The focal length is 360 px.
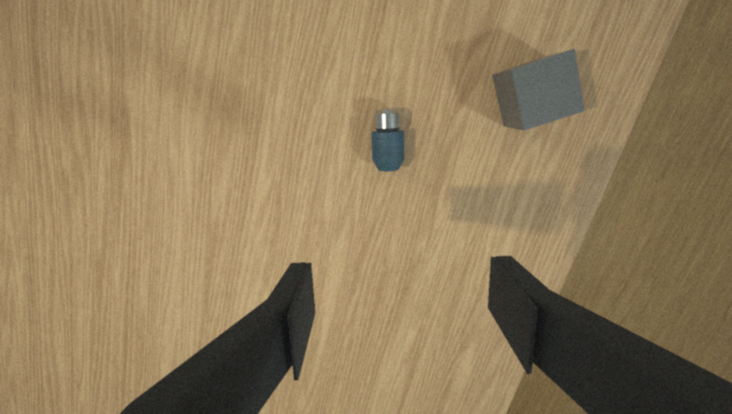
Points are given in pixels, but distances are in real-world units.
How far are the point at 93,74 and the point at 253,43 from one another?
0.111m

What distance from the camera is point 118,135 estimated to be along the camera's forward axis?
252 millimetres

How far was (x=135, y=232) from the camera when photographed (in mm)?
273

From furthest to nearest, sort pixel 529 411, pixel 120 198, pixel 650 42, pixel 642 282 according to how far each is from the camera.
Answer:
1. pixel 529 411
2. pixel 642 282
3. pixel 120 198
4. pixel 650 42

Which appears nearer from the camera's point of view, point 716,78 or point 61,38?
point 61,38

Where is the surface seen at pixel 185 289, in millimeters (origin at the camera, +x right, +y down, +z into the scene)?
(-144, 66, 286)

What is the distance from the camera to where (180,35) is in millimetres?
232

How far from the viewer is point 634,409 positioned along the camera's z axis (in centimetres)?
7.8

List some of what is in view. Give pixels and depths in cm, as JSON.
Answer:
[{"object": "plug", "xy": [388, 141], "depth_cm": 22.7}, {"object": "block", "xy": [539, 90], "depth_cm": 20.4}]

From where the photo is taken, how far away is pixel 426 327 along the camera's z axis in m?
0.290

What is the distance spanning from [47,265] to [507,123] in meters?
0.361

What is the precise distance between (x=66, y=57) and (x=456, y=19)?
256mm

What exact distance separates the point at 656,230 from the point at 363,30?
1.403 metres

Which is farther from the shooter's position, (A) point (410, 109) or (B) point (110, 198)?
(B) point (110, 198)

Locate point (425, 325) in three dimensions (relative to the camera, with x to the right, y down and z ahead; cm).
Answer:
(4.8, 9.6, 29.0)

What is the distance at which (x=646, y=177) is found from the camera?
3.811 ft

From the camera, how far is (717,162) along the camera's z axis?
1.143 meters

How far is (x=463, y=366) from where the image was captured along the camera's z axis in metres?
0.300
